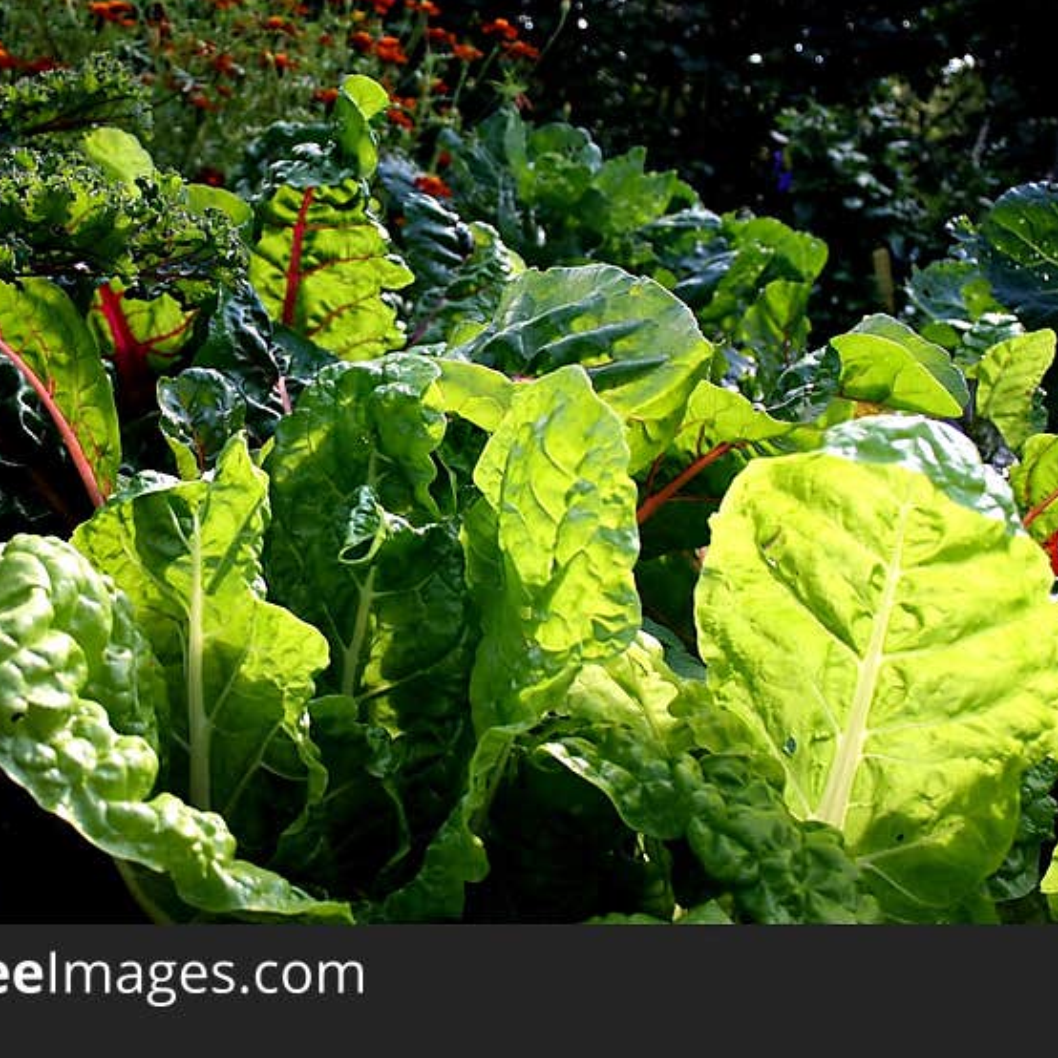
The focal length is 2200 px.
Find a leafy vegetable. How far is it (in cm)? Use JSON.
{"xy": [888, 646], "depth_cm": 109.7}
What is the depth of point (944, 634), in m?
1.088
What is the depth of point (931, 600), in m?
1.078
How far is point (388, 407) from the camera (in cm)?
123.8
